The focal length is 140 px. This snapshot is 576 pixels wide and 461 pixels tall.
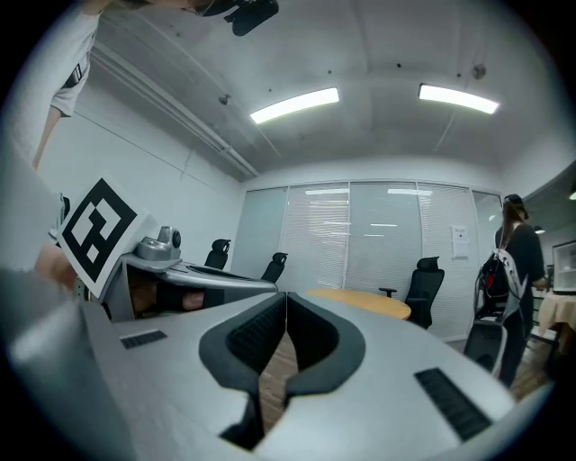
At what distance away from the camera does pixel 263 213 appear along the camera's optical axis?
2.49 m

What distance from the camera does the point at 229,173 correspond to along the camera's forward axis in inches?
104.12

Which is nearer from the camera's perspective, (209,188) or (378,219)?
(378,219)

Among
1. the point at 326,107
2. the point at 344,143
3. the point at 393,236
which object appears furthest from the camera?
the point at 344,143

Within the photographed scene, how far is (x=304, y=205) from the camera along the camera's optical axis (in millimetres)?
2181

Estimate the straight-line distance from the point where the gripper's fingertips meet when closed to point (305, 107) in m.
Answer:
1.89

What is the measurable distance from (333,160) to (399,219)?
1.42 meters

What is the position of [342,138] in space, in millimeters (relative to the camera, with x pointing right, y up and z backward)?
(1016, 1704, -2158)

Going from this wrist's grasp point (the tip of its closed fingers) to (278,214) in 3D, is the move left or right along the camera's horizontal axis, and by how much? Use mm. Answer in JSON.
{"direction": "left", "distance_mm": 164}

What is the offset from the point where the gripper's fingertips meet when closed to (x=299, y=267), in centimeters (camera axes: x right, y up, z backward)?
(17.1, -53.3, -187.1)

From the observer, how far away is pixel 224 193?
2548 mm

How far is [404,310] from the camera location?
0.74 metres

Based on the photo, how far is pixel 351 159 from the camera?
2.01m

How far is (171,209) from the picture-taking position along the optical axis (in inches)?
66.12

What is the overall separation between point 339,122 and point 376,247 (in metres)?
2.23

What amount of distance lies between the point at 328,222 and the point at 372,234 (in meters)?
0.64

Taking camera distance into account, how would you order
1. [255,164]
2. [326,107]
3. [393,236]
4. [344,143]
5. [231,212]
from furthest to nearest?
[255,164] → [231,212] → [344,143] → [326,107] → [393,236]

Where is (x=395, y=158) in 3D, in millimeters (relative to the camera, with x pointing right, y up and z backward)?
(1725, 1142, -1687)

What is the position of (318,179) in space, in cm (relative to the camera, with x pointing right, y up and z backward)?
(50.6, 83.7, -218.5)

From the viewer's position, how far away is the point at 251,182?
9.338 feet

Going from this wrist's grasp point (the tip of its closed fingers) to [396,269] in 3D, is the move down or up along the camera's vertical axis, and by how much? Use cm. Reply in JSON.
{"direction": "down", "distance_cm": 46.4}

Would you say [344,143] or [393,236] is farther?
[344,143]

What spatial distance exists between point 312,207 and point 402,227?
133.5 centimetres

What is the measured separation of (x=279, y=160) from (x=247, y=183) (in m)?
0.86

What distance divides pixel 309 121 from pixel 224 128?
5.265 feet

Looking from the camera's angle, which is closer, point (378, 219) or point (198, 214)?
point (378, 219)

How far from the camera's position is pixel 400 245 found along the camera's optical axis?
4.762 feet
